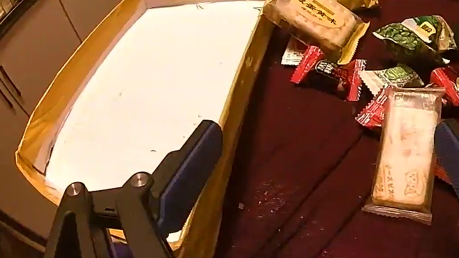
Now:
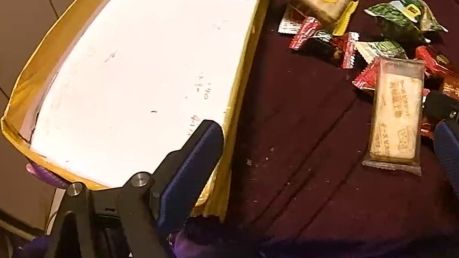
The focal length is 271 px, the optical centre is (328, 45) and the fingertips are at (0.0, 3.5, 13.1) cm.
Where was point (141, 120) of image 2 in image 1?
[142, 158]
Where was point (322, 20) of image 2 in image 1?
[325, 49]
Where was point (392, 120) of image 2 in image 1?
[399, 161]
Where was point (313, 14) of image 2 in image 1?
[316, 43]
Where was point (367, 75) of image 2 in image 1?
[372, 109]
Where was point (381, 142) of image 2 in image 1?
[384, 185]
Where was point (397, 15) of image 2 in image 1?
[407, 36]
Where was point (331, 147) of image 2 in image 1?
[330, 190]
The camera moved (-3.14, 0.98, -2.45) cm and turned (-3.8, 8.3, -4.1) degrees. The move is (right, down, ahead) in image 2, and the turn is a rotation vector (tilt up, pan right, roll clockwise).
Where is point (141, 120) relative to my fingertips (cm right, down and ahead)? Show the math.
Match in image 1: (142, 158)
Lens distortion: too large to triangulate
Depth by eye ≈ 17.4 cm
Right of the camera ≈ -15.1 cm
Down from the camera ≈ 6.1 cm
From the fingertips = (right, down, depth) - fingertips = (-15.1, 6.1, 17.4) - (0.0, 3.5, 13.1) = (-15.1, 2.6, 4.3) cm
Between the fingers? no
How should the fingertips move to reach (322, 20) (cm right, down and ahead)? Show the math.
Match in image 1: (325, 49)
Lens distortion: small
With the camera's turn undone = (325, 49) rotated by (3.8, -8.3, 4.1) degrees = (286, 29)
Disparity in x = 286 - 322 = -36 px
Pixels from centre = 286 - 328 = -42 px
Depth = (focal length × move right - pixels from centre × move ahead) / disparity = (271 × (-3.14) - (-42) × (-2.45)) / (-36) = (-850.94 - 102.9) / (-36) = -953.84 / (-36) = 26.5 cm
Right of the camera = (x - centre x) × depth / focal length = (322 - 328) × 26.5 / 271 = -0.6 cm
Down from the camera = (y - centre y) × depth / focal length = (20 - 45) × 26.5 / 271 = -2.4 cm
From the fingertips = (right, down, depth) - fingertips = (-0.6, -2.4, 26.5) - (0.0, 3.5, 13.1) = (-0.6, -5.9, 13.4) cm
Between the fingers? no
